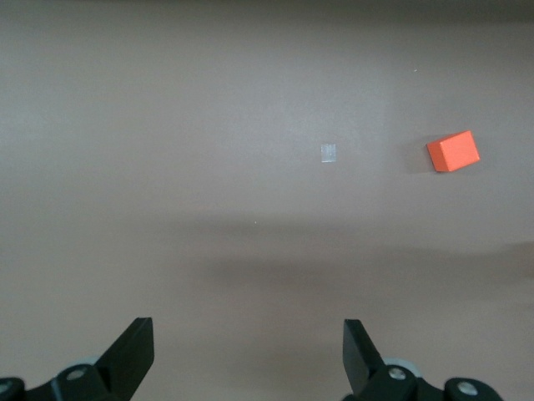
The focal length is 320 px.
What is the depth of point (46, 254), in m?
0.599
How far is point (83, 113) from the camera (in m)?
0.559
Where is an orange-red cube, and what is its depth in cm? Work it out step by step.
Position in the image: (453, 152)
Edge pixels: (448, 135), (458, 168)
Size in pixels = √((458 − 448)² + (168 − 135)²) = 34 px
Real size ≈ 5.3 cm
Depth = focal length × real size / size in pixels = 320 × 5.3 / 34 = 49.9 cm
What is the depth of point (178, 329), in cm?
60.2
